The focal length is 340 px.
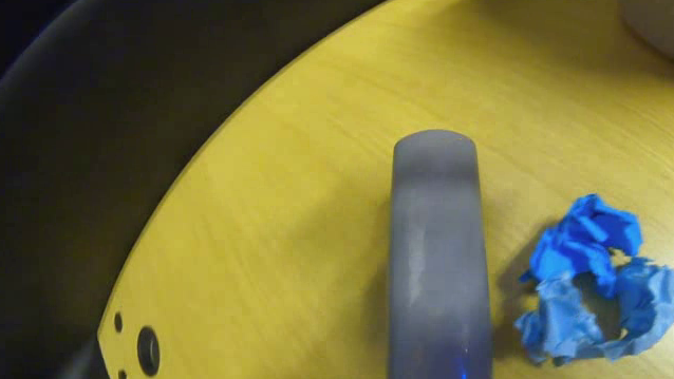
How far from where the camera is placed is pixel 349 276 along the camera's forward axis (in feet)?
0.567

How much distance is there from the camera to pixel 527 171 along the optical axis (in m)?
0.153

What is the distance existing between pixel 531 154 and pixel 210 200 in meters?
0.233

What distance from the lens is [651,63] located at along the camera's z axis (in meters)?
0.148

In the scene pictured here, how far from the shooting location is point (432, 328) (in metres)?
0.094

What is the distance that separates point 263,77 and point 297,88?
0.055 m

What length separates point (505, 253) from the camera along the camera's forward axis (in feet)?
0.455

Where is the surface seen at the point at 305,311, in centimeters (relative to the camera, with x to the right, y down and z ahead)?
(-2.0, 7.5, 17.6)

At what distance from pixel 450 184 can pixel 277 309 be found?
129 millimetres

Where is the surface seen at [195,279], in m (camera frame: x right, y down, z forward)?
(-0.112, 0.068, 0.237)

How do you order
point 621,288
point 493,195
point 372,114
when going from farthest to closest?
point 372,114, point 493,195, point 621,288

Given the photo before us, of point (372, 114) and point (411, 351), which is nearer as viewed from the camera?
point (411, 351)

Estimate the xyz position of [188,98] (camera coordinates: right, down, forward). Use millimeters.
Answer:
(-139, -99, 278)

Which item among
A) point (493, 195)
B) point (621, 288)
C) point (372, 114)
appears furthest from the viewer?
point (372, 114)

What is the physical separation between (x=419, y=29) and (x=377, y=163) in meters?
0.155

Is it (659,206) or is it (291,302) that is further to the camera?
(291,302)

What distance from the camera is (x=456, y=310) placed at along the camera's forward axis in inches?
3.75

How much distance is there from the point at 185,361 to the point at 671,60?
44.4cm

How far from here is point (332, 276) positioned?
178 millimetres

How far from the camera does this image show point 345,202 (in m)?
0.196

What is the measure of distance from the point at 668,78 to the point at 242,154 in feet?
1.050

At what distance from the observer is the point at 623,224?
0.308ft

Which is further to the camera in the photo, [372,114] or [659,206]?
[372,114]
